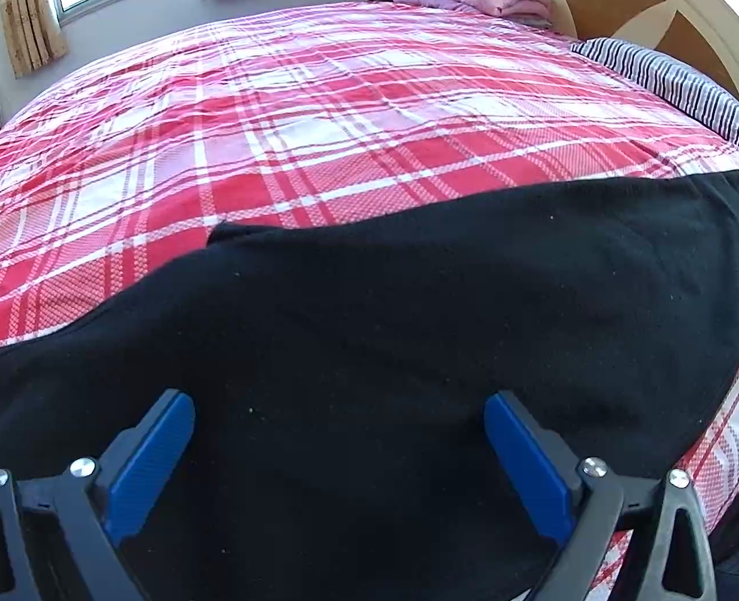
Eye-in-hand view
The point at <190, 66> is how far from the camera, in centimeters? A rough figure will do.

about 40cm

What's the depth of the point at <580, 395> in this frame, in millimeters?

about 110mm

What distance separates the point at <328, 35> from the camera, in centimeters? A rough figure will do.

about 47cm

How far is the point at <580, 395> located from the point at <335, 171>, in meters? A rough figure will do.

about 0.17m

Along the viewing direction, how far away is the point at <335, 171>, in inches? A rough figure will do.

about 8in

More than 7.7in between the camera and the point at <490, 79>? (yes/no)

yes

